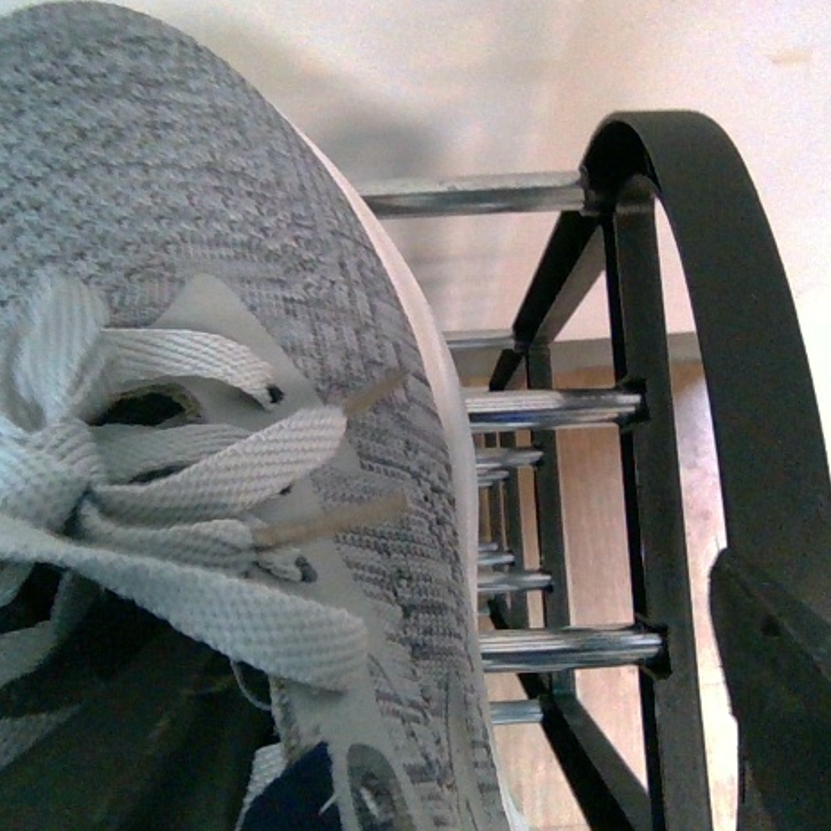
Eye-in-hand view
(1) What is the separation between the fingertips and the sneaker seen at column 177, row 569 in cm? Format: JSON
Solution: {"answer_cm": 4.6}
